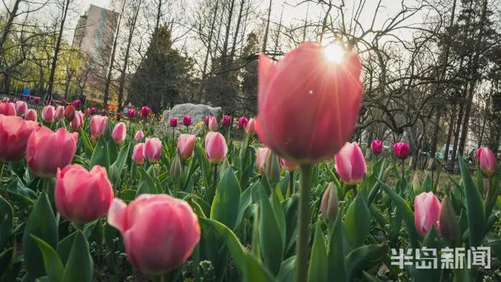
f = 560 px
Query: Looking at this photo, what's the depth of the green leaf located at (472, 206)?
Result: ~45.4 inches
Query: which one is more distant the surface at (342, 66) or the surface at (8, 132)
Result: the surface at (8, 132)
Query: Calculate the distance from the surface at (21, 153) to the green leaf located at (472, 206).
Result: ~36.1 inches
